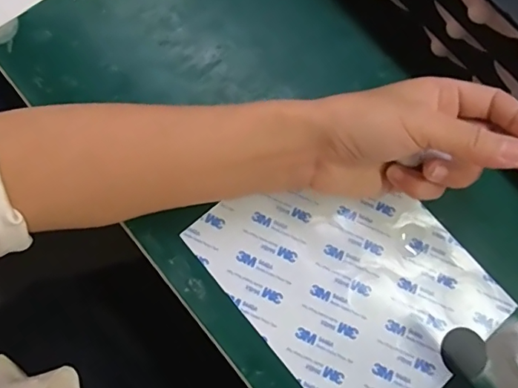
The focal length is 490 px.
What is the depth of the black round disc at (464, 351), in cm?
30.2
